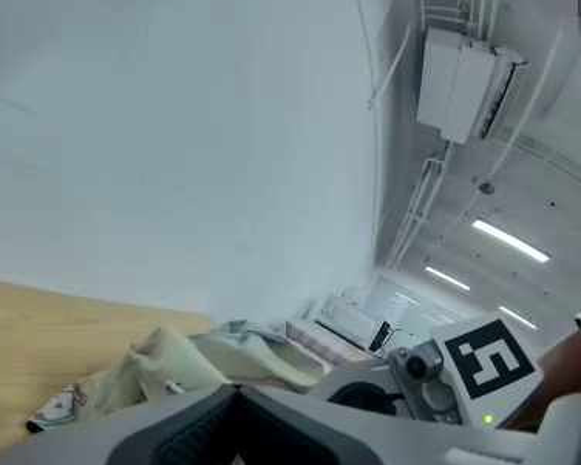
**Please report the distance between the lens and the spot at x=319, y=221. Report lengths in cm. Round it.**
roughly 123 centimetres

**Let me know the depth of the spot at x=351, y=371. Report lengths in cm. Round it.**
roughly 18 centimetres

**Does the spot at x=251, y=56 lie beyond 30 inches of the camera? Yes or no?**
no

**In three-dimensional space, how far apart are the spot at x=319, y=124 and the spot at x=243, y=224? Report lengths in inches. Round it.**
roughly 19 inches

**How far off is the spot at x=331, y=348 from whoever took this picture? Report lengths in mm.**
roughly 1084 millimetres

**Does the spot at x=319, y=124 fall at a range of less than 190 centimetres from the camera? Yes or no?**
yes

